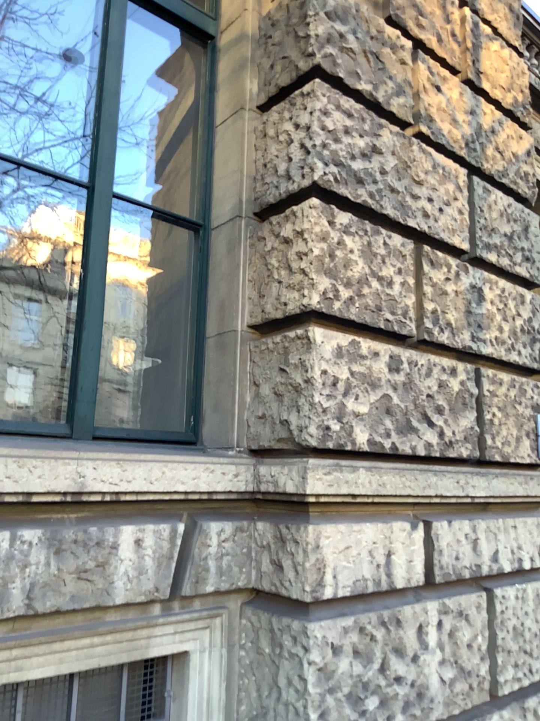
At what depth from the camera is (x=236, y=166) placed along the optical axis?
262cm

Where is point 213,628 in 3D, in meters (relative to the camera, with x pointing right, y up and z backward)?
(-0.20, -0.99, -2.14)

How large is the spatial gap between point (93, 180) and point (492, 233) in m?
2.04

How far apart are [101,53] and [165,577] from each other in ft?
6.92

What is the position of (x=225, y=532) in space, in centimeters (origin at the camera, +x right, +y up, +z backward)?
(-16, -64, -212)

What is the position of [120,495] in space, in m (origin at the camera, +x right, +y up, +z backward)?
(-0.48, -0.46, -1.93)

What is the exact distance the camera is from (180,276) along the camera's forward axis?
3410 millimetres

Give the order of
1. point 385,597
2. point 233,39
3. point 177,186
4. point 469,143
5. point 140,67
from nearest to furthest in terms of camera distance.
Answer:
1. point 385,597
2. point 233,39
3. point 469,143
4. point 177,186
5. point 140,67

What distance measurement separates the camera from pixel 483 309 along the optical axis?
3.00m

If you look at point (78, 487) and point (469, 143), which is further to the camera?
point (469, 143)

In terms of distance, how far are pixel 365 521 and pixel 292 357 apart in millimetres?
707

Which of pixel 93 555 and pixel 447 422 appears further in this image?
pixel 447 422

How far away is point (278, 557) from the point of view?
2.11 m

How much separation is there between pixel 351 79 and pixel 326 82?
15 centimetres

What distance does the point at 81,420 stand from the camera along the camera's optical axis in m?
2.23

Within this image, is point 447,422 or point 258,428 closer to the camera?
point 258,428

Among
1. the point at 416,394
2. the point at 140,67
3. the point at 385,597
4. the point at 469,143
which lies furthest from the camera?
the point at 140,67

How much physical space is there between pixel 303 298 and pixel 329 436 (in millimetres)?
528

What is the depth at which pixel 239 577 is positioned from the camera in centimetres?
211

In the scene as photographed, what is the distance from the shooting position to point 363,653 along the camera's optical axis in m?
2.10

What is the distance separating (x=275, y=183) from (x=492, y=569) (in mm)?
1959

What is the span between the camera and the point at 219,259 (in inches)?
103

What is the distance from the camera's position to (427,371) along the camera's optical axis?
262 centimetres
